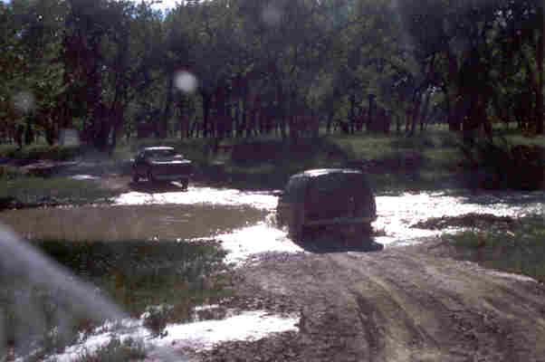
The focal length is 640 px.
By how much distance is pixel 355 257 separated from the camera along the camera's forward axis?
38.1 ft

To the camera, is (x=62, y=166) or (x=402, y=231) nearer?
(x=402, y=231)

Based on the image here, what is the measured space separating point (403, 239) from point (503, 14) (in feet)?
95.8

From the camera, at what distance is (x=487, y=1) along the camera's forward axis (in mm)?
36469

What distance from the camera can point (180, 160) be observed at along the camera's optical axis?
2947cm

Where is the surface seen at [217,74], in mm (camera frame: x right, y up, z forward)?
(-3963, 7697, 46500)

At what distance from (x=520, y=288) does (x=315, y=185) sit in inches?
242

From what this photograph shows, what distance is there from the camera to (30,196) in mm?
25031

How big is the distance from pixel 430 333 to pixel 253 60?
126 ft

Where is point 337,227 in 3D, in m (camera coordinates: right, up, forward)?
(1.42, -1.02, 14.07)

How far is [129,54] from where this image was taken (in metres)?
50.4

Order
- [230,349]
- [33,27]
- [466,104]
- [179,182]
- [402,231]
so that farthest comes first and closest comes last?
1. [466,104]
2. [179,182]
3. [33,27]
4. [402,231]
5. [230,349]

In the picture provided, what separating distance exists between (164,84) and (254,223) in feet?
150

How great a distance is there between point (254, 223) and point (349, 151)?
20777 mm

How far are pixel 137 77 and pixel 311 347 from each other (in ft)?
158

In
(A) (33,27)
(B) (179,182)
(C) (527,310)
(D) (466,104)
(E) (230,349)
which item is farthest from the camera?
(D) (466,104)

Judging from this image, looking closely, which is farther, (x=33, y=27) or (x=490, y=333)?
(x=33, y=27)

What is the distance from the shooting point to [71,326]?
7070 millimetres

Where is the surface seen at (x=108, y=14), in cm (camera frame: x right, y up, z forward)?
(-1247, 1261, 4878)

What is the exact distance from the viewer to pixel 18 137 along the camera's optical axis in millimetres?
74938

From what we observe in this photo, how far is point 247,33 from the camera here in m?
40.5

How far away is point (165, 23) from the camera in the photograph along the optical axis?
5244 cm

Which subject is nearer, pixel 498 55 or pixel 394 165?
pixel 394 165
